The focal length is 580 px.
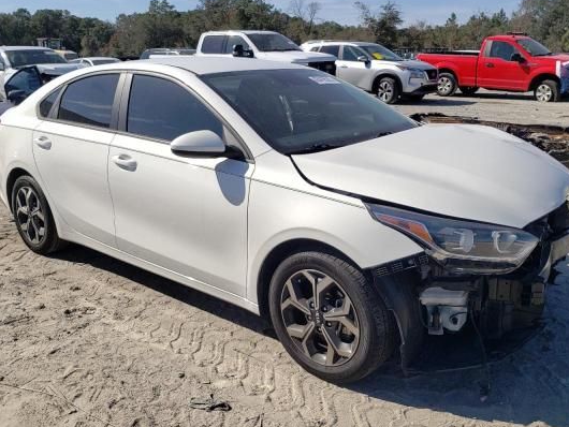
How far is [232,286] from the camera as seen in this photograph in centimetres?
343

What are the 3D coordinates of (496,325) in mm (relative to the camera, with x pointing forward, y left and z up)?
(3047, -1125, -595)

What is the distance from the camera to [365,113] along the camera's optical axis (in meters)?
4.06

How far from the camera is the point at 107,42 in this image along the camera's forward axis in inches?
2636

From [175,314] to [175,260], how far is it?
493 millimetres

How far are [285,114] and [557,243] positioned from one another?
176 cm

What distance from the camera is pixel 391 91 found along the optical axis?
1699 centimetres

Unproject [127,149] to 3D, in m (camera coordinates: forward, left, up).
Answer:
(3.88, 1.06, 0.43)

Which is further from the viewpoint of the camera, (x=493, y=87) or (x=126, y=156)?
(x=493, y=87)

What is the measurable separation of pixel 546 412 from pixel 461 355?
0.49m

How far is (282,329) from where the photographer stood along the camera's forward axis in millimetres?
3248

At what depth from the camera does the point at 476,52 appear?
1938cm

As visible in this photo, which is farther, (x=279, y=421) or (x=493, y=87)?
(x=493, y=87)

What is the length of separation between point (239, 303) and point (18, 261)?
100 inches

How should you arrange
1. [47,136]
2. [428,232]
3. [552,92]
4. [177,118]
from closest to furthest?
[428,232], [177,118], [47,136], [552,92]

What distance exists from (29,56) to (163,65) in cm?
1292

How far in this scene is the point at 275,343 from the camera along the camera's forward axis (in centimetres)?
359

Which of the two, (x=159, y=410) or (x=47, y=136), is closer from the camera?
(x=159, y=410)

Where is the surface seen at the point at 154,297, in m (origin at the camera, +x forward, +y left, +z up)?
(4.26, 0.96, -0.62)

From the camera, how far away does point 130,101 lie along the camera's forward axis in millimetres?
4023

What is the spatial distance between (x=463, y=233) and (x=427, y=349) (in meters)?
0.86

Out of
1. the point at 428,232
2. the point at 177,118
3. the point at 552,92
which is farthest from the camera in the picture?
the point at 552,92

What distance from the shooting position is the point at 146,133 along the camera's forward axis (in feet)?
12.7
